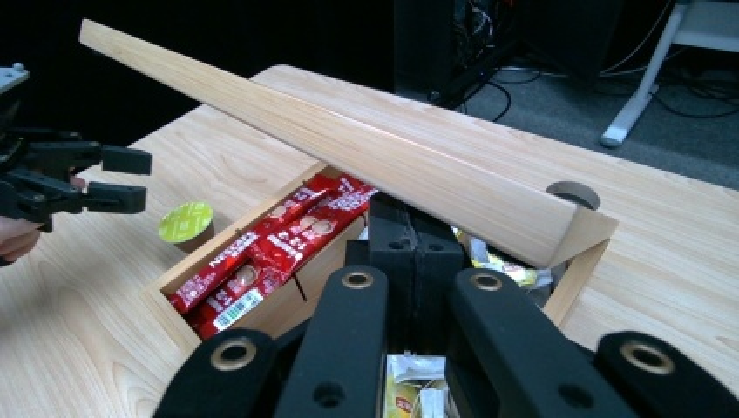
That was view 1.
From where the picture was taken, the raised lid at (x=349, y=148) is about 9.7 cm away.
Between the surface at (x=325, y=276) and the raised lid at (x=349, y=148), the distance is 19.8 cm.
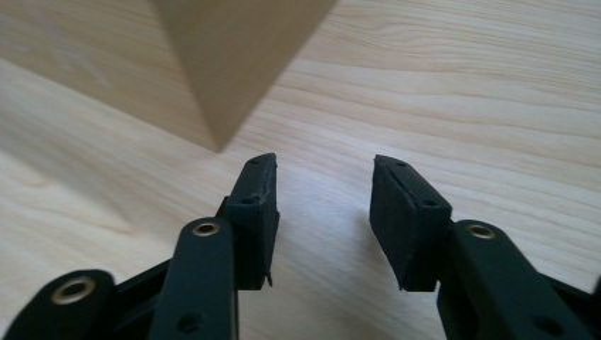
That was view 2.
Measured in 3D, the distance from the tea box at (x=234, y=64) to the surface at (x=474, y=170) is 10.4 cm.
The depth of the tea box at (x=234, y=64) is 11.7 cm.
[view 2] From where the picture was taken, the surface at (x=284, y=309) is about 9.9 cm away.
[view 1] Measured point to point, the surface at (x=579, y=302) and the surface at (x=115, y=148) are 42.3 cm apart.
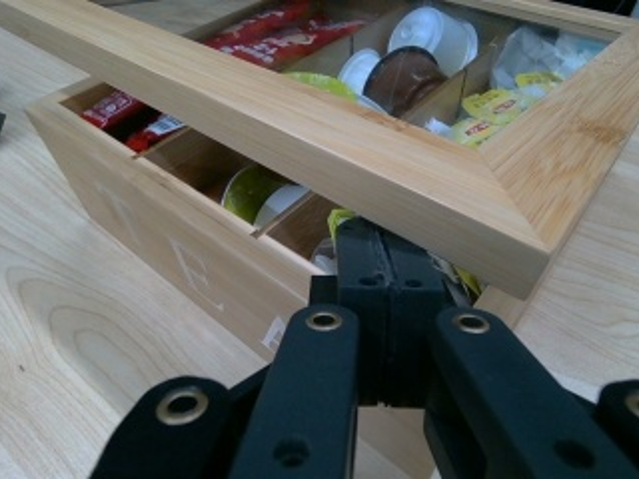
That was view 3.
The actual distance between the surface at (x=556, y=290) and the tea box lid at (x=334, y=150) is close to 16.5 cm.
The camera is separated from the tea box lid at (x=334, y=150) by 9.6 cm.
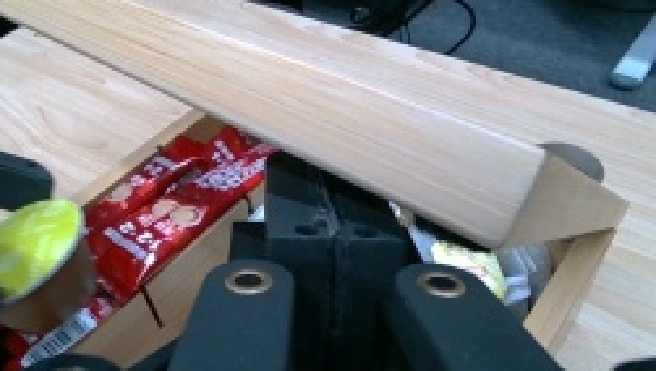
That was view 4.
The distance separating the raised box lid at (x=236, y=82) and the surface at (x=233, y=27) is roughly 48.9 cm.
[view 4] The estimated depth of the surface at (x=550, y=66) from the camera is 154.4 cm.
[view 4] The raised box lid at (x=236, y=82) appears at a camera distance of 9.1 cm.
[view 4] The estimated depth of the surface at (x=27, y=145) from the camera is 44.2 cm.
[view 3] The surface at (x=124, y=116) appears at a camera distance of 20.9 cm.
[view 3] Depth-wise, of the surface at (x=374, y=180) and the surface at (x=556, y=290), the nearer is the surface at (x=374, y=180).
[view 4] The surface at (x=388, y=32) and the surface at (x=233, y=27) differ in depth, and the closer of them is the surface at (x=233, y=27).
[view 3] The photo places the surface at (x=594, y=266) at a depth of 21.6 cm.
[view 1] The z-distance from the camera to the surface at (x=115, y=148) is 34.8 cm.
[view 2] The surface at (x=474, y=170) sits 12.4 cm from the camera.
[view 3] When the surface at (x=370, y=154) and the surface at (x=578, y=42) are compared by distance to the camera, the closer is the surface at (x=370, y=154).
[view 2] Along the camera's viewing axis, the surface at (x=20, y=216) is 11.9 cm out.
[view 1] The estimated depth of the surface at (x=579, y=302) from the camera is 29.6 cm.
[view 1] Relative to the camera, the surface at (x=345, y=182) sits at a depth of 34.1 cm.
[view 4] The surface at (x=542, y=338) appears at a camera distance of 22.5 cm.
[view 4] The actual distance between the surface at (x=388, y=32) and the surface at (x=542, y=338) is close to 157.0 cm.
